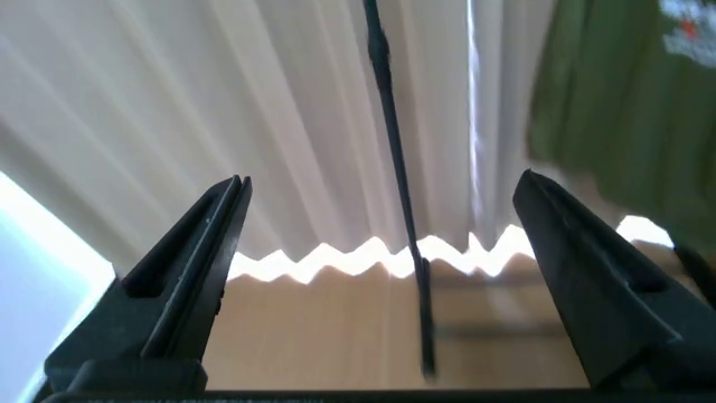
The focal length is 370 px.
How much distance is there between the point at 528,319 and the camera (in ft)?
3.29

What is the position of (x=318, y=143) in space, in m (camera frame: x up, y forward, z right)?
(0.145, 0.941, -0.088)

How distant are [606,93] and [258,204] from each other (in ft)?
3.00

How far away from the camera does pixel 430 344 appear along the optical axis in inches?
39.57

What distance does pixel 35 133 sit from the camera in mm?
1009

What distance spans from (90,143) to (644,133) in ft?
4.30

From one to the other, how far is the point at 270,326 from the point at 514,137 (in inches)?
36.45

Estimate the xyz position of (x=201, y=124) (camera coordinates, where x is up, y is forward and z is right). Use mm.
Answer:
(193, 933, -386)

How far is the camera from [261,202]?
3.683 feet

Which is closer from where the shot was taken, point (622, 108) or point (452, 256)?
point (622, 108)

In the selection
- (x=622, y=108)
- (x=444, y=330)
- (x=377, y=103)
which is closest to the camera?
(x=622, y=108)

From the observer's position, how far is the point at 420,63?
0.78 metres

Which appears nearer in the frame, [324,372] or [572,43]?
[572,43]

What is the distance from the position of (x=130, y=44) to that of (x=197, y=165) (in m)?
0.35

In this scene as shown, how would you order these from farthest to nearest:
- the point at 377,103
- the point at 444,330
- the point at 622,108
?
the point at 444,330, the point at 377,103, the point at 622,108

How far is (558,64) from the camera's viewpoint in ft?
2.28

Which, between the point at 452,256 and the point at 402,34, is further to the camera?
the point at 452,256

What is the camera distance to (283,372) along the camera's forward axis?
42.12 inches

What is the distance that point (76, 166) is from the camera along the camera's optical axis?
3.581ft

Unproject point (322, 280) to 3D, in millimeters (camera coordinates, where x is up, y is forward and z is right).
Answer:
(-280, 1268, -104)

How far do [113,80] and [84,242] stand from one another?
779 mm

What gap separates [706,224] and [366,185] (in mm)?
727

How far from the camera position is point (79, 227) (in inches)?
50.90
